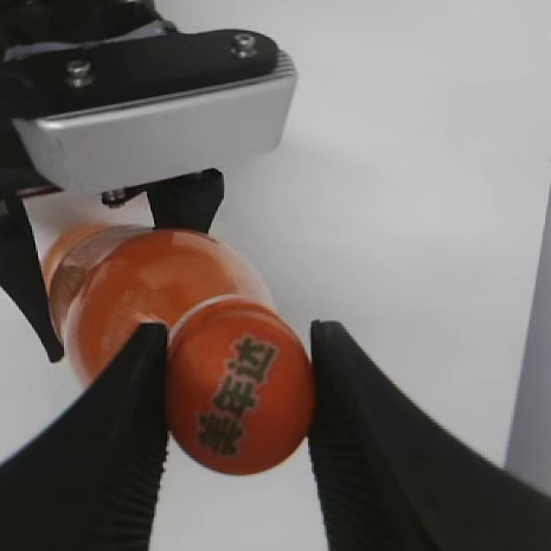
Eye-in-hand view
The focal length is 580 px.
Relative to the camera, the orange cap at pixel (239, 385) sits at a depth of 10.5 cm.
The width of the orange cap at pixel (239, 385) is 2.7 cm.
